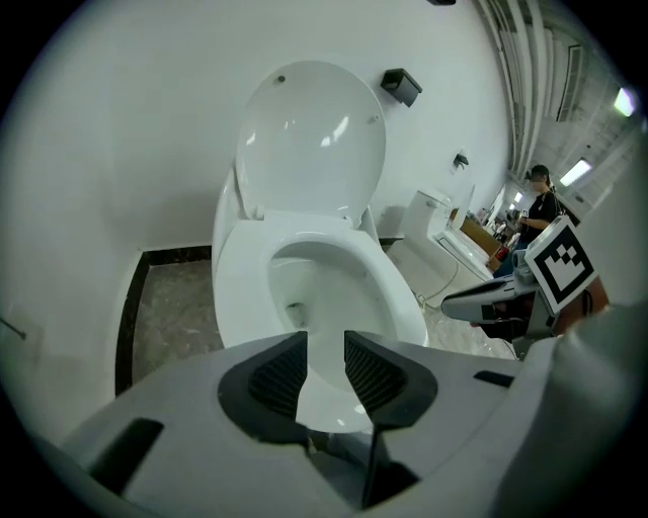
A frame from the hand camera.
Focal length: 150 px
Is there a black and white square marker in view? Yes, on the right.
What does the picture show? A gripper's wide-angle view of a white toilet with its lid up against a white wall, with another toilet and a person in the background.
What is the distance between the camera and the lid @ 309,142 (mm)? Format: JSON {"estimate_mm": 300}
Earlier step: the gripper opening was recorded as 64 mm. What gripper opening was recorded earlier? 64 mm
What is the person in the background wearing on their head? Cap
